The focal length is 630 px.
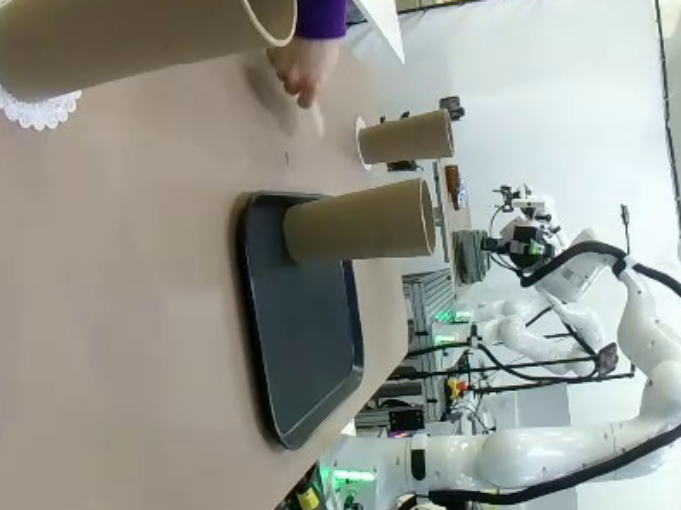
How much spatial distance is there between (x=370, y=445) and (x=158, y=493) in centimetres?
77.0

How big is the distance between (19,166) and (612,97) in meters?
3.777

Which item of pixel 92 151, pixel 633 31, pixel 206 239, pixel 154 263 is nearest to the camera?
pixel 92 151

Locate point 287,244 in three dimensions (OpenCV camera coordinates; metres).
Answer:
(-0.059, -0.012, 0.696)

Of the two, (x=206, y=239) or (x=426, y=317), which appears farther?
(x=426, y=317)

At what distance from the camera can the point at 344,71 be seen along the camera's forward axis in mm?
1067

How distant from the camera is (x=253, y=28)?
0.887 feet

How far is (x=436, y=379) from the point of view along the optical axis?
264.6 centimetres

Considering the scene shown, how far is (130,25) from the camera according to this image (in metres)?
0.274

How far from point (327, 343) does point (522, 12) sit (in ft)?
11.028

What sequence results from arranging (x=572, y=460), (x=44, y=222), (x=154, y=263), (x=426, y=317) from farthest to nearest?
(x=426, y=317) > (x=572, y=460) > (x=154, y=263) > (x=44, y=222)

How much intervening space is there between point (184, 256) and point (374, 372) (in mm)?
590

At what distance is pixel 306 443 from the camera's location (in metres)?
0.708

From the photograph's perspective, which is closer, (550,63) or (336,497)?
(336,497)

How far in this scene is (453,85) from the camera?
12.016 feet

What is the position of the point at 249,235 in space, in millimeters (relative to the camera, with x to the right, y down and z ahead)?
(-86, -19, 590)

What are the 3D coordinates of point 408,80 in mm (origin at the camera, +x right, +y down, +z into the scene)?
(408, -1066, 3706)

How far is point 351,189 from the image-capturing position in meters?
1.048

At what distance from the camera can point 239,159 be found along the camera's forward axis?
24.22 inches

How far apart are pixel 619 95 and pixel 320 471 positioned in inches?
129.22

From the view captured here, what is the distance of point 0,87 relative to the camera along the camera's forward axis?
11.97 inches

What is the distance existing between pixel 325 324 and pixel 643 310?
681 millimetres
